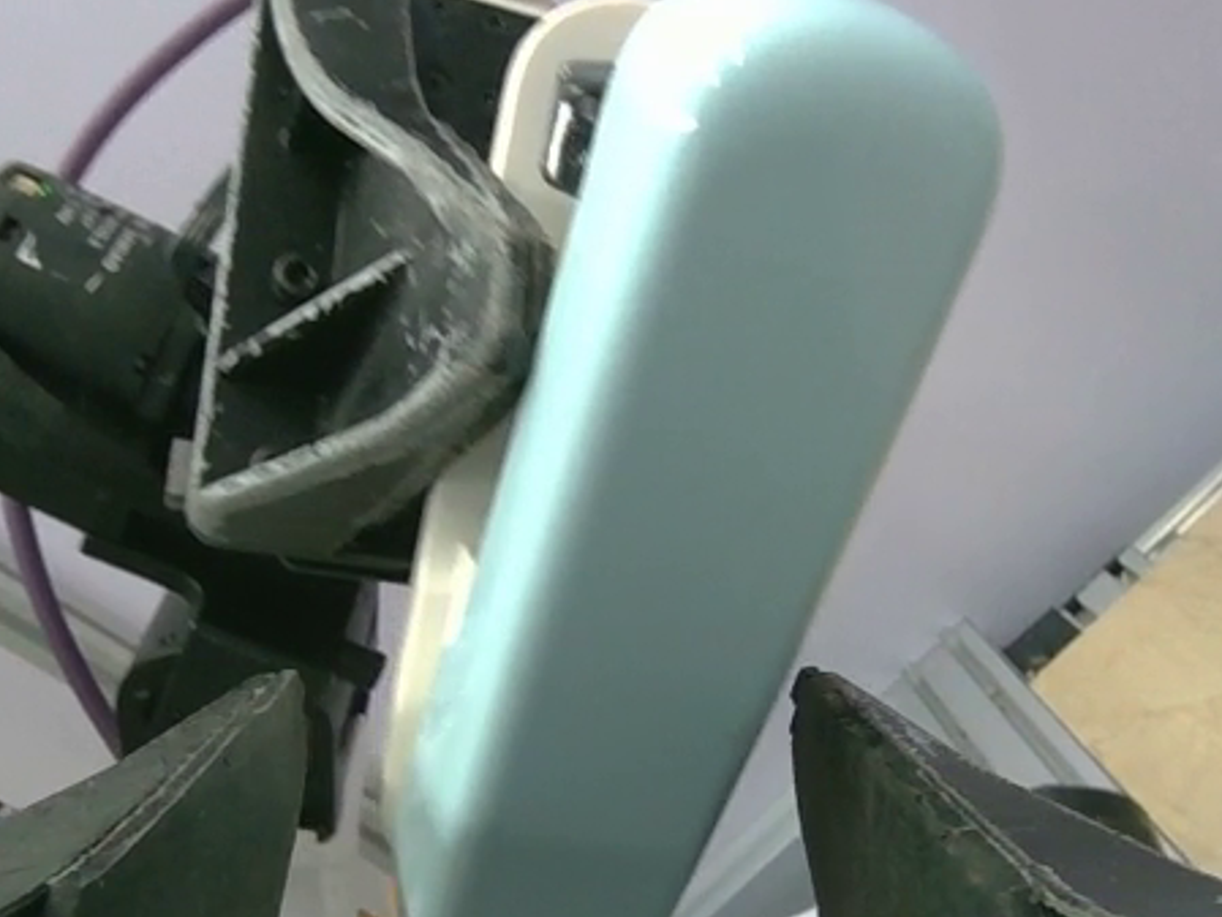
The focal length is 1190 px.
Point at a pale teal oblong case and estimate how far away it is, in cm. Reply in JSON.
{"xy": [796, 145], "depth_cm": 8.5}
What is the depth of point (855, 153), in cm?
8.6
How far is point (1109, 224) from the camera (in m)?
0.588
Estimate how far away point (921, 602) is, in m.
0.674
